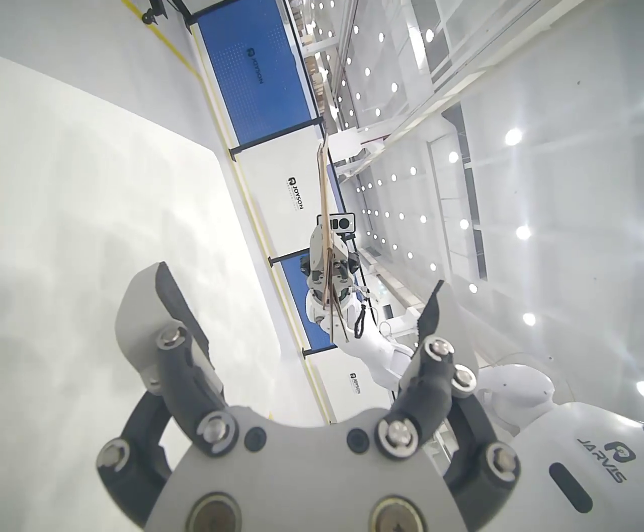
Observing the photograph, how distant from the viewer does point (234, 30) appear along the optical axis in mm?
2564

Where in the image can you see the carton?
(325,211)

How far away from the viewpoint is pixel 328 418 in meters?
3.906

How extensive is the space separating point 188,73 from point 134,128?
9.283 ft

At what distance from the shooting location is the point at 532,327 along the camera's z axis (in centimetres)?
386.7

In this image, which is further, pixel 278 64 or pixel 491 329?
pixel 491 329

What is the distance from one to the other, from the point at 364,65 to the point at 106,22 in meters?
6.250

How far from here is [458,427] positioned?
2.76 inches

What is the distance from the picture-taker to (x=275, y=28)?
99.95 inches

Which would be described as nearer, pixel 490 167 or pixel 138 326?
pixel 138 326

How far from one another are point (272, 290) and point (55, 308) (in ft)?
9.683

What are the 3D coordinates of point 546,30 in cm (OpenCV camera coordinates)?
(316.6, -317.5, 266.8)

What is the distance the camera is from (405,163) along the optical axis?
6.014 metres

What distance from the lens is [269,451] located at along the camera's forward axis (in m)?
0.054

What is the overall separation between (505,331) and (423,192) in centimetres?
343.7

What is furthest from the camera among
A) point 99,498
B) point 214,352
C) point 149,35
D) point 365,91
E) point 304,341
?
point 365,91

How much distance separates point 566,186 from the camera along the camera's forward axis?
299.8cm

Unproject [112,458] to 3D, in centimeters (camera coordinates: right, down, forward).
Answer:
(-5.3, 5.1, 6.0)
